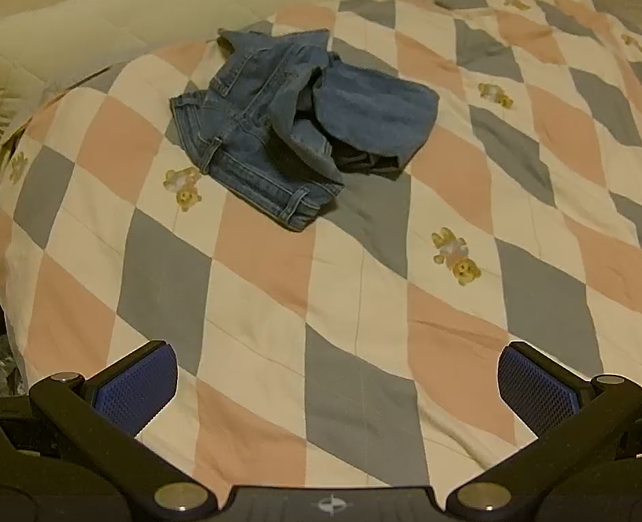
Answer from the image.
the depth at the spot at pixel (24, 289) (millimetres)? Close to 597 millimeters.
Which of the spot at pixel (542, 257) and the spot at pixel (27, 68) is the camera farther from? The spot at pixel (27, 68), I'd say.
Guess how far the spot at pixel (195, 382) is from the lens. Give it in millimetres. Looks like 529 millimeters.
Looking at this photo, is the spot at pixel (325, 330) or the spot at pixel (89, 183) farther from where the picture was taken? That's the spot at pixel (89, 183).
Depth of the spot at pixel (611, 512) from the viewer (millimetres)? Depth: 50 millimeters.
